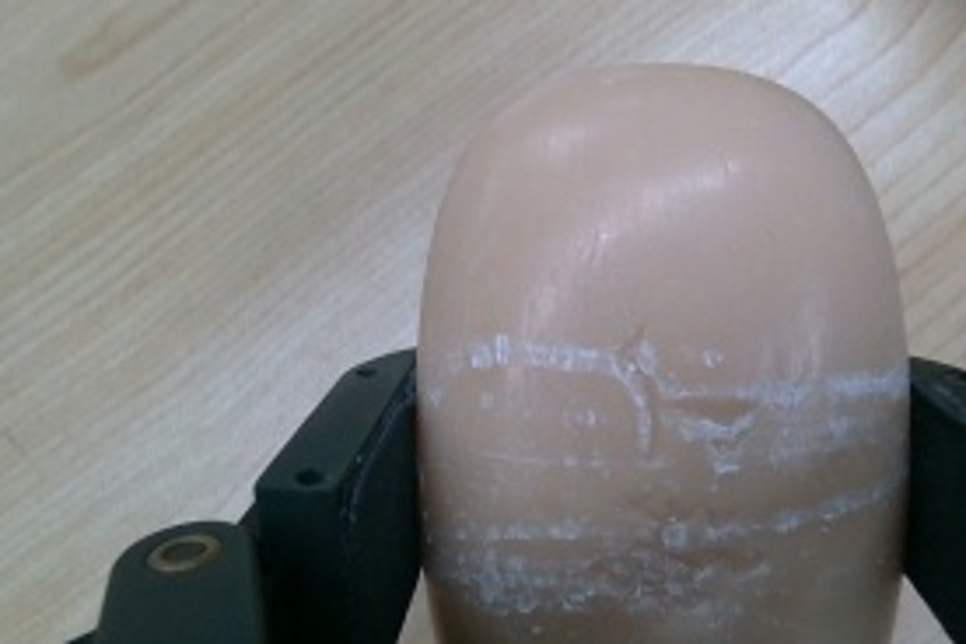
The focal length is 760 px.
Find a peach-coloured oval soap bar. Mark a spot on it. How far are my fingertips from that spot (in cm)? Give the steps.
Where the fingertips would meet: pixel (642, 446), depth ≈ 11.4 cm
Peach-coloured oval soap bar: pixel (663, 351), depth ≈ 7.3 cm
Forward = object depth − fingertip depth = 7.3 − 11.4 = -4.1 cm
Right of the fingertips ≈ -0.1 cm
Down from the fingertips ≈ -1.2 cm
Total distance = √(forward² + right² + down²) = √((-4.1)² + (-0.1)² + (-1.2)²) = 4.3 cm
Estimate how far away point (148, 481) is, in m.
0.159
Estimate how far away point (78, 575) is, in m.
0.158
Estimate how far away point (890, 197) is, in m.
0.158
